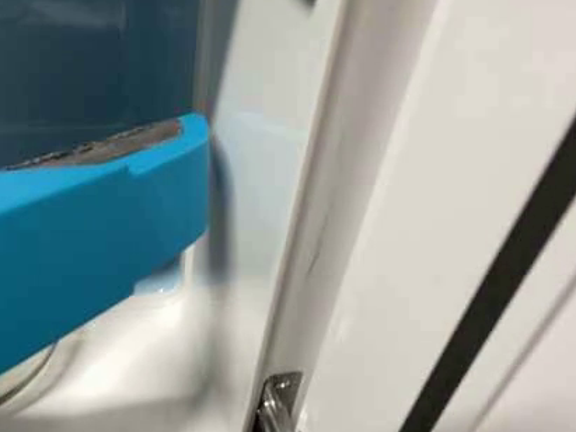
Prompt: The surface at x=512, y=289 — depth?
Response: 10.8 cm.

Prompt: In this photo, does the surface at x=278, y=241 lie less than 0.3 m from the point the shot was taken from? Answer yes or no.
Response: Yes.

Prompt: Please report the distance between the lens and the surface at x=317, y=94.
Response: 11.6 cm.

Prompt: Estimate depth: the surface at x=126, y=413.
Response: 21.2 cm.

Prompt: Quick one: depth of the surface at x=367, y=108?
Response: 12.0 cm.

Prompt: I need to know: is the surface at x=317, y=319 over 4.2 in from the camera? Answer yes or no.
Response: Yes.

